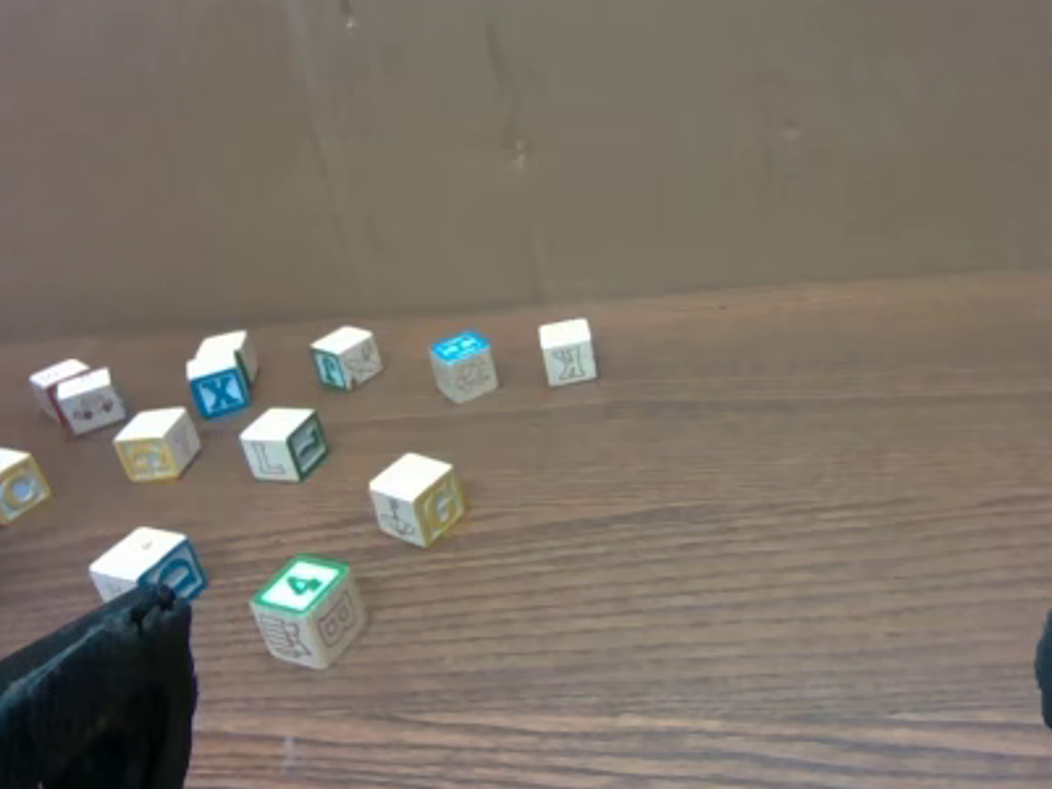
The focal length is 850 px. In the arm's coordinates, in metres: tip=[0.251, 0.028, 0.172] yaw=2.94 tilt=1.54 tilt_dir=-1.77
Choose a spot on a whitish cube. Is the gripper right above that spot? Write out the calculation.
Whitish cube: at (284, 441)
Where the gripper would land: below the picture
Error right in the picture ≈ -0.212 m
Error up in the picture ≈ 0.312 m
Picture right, in the arm's axes = (cos(yaw), sin(yaw)) = (cos(2.94), sin(2.94)) = (-0.980, 0.200)
Picture up, in the arm's axes = (-sin(yaw), cos(yaw)) = (-0.200, -0.980)
Move = error right · picture right + error up · picture up = -0.212 · (-0.980, 0.200) + 0.312 · (-0.200, -0.980) = (0.145, -0.348) m
New position = tip + move = (0.251, 0.028) + (0.145, -0.348) = (0.396, -0.320) m
Length of the move = √(0.145² + (-0.348)²) = 0.377 m
Lined up (within 0.02 m)? 0.377 ≥ 0.02, so no
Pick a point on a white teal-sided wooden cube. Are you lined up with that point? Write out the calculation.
White teal-sided wooden cube: at (308, 604)
Where the gripper would land: below the picture
Error right in the picture ≈ -0.151 m
Error up in the picture ≈ 0.180 m
Picture right, in the arm's axes = (cos(yaw), sin(yaw)) = (cos(2.94), sin(2.94)) = (-0.980, 0.200)
Picture up, in the arm's axes = (-sin(yaw), cos(yaw)) = (-0.200, -0.980)
Move = error right · picture right + error up · picture up = -0.151 · (-0.980, 0.200) + 0.180 · (-0.200, -0.980) = (0.112, -0.207) m
New position = tip + move = (0.251, 0.028) + (0.112, -0.207) = (0.363, -0.179) m
Length of the move = √(0.112² + (-0.207)²) = 0.235 m
Lined up (within 0.02 m)? 0.235 ≥ 0.02, so no
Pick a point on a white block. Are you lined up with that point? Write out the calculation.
White block: at (418, 499)
Where the gripper would land: below the picture
Error right in the picture ≈ -0.122 m
Error up in the picture ≈ 0.247 m
Picture right, in the arm's axes = (cos(yaw), sin(yaw)) = (cos(2.94), sin(2.94)) = (-0.980, 0.200)
Picture up, in the arm's axes = (-sin(yaw), cos(yaw)) = (-0.200, -0.980)
Move = error right · picture right + error up · picture up = -0.122 · (-0.980, 0.200) + 0.247 · (-0.200, -0.980) = (0.070, -0.266) m
New position = tip + move = (0.251, 0.028) + (0.070, -0.266) = (0.321, -0.238) m
Length of the move = √(0.070² + (-0.266)²) = 0.275 m
Lined up (within 0.02 m)? 0.275 ≥ 0.02, so no
